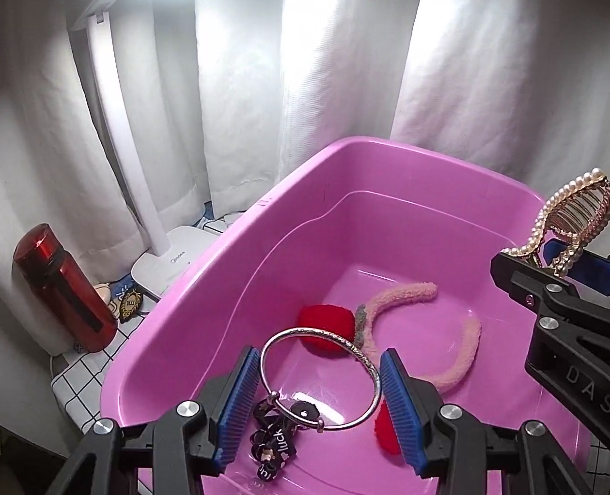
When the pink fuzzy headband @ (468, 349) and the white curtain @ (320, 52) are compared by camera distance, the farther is the pink fuzzy headband.
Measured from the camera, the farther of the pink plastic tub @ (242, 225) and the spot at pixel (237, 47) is the spot at pixel (237, 47).
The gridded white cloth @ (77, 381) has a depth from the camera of 11 inches.
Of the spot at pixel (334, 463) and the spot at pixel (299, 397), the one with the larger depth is the spot at pixel (299, 397).
